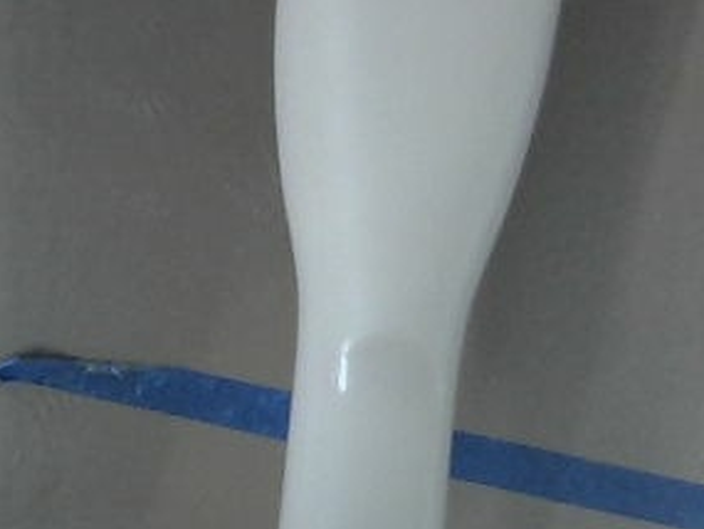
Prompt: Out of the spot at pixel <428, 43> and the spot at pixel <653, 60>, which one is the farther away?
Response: The spot at pixel <653, 60>.

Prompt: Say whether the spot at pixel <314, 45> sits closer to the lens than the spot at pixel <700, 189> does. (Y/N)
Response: Y.

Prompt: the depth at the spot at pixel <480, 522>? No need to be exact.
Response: 9 inches.

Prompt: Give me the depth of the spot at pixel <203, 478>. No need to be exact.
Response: 9 inches.

